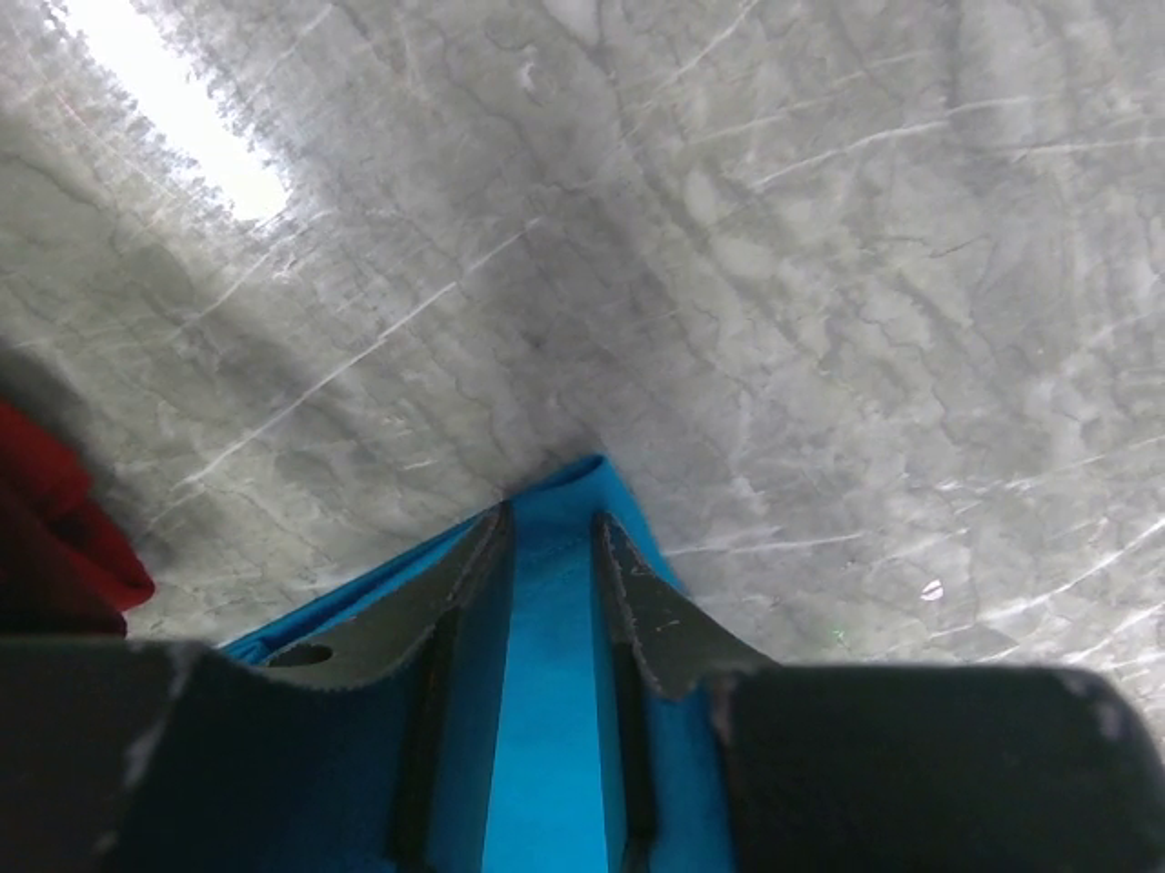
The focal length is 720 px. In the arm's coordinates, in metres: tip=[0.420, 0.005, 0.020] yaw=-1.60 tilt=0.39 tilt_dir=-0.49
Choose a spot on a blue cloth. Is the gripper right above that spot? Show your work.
Blue cloth: at (548, 819)
Spot straight below the gripper: (548, 511)
Gap right in the image ≈ -0.001 m
Gap up in the image ≈ -0.120 m
Image right, in the arm's axes = (cos(yaw), sin(yaw)) = (cos(-1.60), sin(-1.60)) = (-0.029, -1.000)
Image up, in the arm's axes = (-sin(yaw), cos(yaw)) = (1.000, -0.029)
Move = gap right × image right + gap up × image up = -0.001 × (-0.029, -1.000) + (-0.120) × (1.000, -0.029) = (-0.120, 0.004) m
Target = tip + move = (0.420, 0.005) + (-0.120, 0.004) = (0.300, 0.009) m
Distance to move = √((-0.120)² + 0.004²) = 0.120 m
Lined up (within 0.02 m)? 0.120 ≥ 0.02, so no
